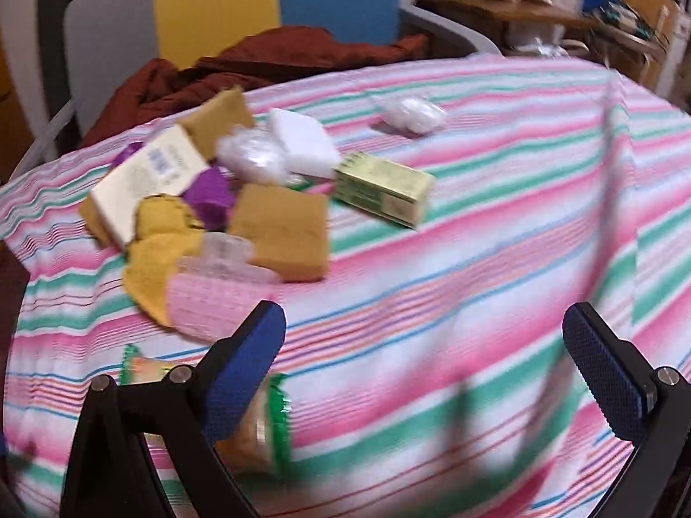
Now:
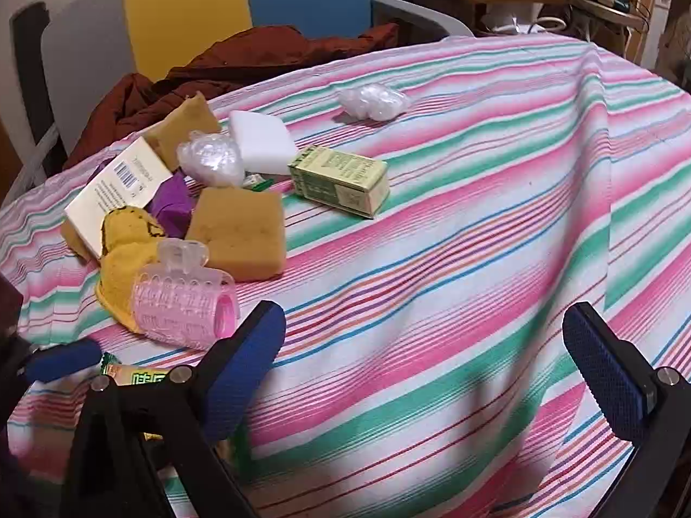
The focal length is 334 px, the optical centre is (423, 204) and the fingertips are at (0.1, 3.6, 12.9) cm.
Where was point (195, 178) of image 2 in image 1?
[233, 172]
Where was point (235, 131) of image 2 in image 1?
[275, 128]
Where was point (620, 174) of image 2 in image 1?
[644, 202]
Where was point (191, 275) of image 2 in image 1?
[236, 272]
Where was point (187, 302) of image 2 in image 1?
[231, 298]
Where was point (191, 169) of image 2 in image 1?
[233, 163]
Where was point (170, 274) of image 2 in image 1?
[212, 269]
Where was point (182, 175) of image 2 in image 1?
[219, 167]
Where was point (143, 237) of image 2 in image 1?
[179, 228]
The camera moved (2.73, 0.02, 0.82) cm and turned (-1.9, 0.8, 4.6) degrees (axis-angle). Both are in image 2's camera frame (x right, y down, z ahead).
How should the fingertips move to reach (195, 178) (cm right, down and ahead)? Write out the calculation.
In image 1: (233, 172)
Lens distortion: too large to triangulate
Depth by eye ~ 20.5 cm
Right of the camera ~ -16.9 cm
Down from the camera ~ -1.9 cm
From the fingertips = (right, down, depth) - fingertips = (-16.9, -1.9, 20.5) - (0.1, 3.6, 12.9) = (-17.0, -5.5, 7.6) cm
Would the fingertips close on that exact spot? no
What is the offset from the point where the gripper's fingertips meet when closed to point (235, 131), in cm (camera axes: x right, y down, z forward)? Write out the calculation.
In image 1: (275, 128)
Lens distortion: too large to triangulate
Depth by eye ~ 25.2 cm
Right of the camera ~ -16.3 cm
Down from the camera ~ -6.4 cm
From the fingertips = (right, down, depth) - fingertips = (-16.3, -6.4, 25.2) - (0.1, 3.6, 12.9) = (-16.4, -10.0, 12.3) cm
Would the fingertips close on that exact spot? no
